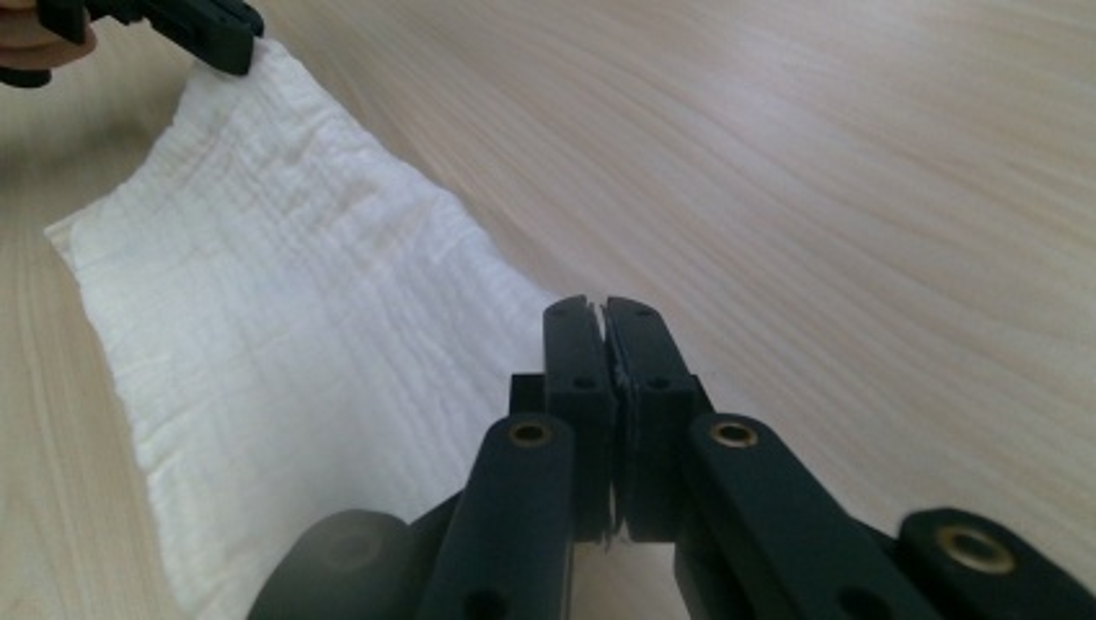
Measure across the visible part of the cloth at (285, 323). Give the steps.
Physical size ~ 14.6 cm
Edge pixels: (145, 476), (421, 176)
Size in the image = sqrt((421 - 145)**2 + (476 - 176)**2) = 408 px
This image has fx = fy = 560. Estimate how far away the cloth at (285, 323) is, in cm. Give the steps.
Distance = focal length * physical size / size in the image = 560 * 14.6 / 408 = 20.0 cm
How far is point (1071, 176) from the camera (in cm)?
19.9
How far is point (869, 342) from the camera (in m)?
0.17
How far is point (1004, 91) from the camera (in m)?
0.23
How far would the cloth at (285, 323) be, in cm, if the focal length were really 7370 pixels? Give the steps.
Distance = focal length * physical size / size in the image = 7370 * 14.6 / 408 = 263.7 cm
